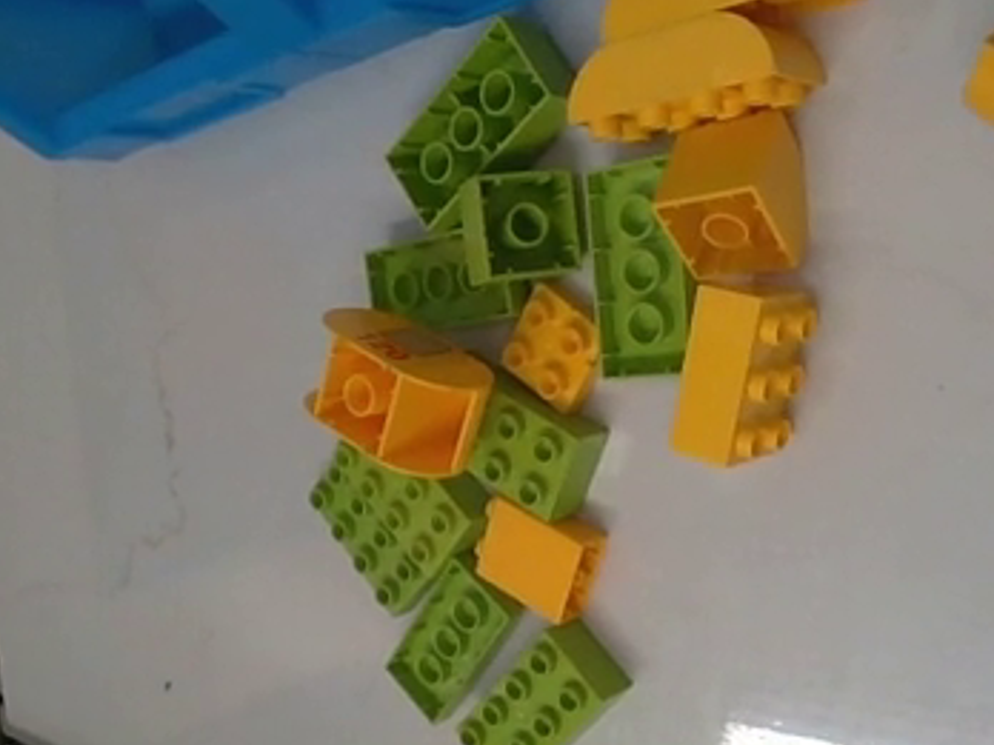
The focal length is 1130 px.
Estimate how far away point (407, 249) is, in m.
0.394
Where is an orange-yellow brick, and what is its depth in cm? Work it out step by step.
Position in the image: (541, 563)
Opposite edges: (478, 548), (591, 578)
Span in the image = √((591 - 478)² + (578 - 548)²) = 117 px
Actual span ≈ 4.2 cm
Depth = focal length · actual span / span in the image = 1130 · 4.2 / 117 = 40.6 cm
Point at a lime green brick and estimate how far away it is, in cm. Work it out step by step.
Position in the image: (566, 677)
Opposite edges: (509, 673), (572, 739)
Span in the image = √((572 - 509)² + (739 - 673)²) = 91 px
Actual span ≈ 3.1 cm
Depth = focal length · actual span / span in the image = 1130 · 3.1 / 91 = 38.5 cm
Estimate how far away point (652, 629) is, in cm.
37.3
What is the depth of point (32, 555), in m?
0.633
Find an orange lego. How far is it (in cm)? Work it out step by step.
Position in the image: (401, 392)
Opposite edges: (330, 359), (475, 432)
Span in the image = √((475 - 330)² + (432 - 359)²) = 162 px
Actual span ≈ 5.3 cm
Depth = focal length · actual span / span in the image = 1130 · 5.3 / 162 = 37.0 cm
